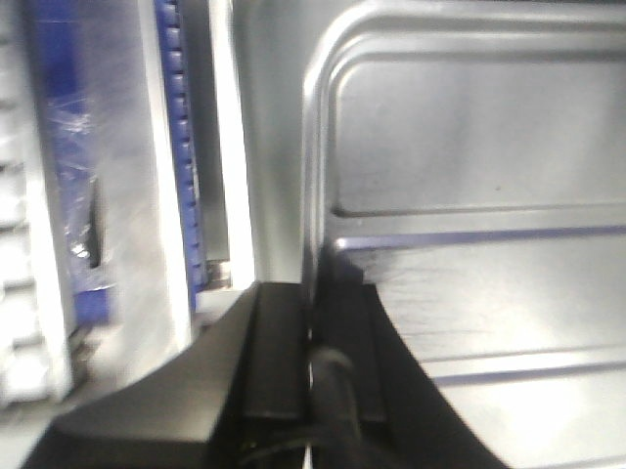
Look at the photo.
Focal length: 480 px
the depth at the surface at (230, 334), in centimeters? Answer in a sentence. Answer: The surface at (230, 334) sits about 8.9 cm away.
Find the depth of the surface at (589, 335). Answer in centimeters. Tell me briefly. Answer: Depth: 14.6 cm.
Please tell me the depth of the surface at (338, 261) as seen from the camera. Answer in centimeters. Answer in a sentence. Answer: The camera is 12.8 cm from the surface at (338, 261).
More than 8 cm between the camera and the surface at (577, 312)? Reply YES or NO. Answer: YES
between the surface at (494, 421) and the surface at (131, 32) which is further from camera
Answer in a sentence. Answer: The surface at (131, 32) sits farther back.
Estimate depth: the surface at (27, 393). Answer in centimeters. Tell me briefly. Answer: About 26.4 cm from the camera.
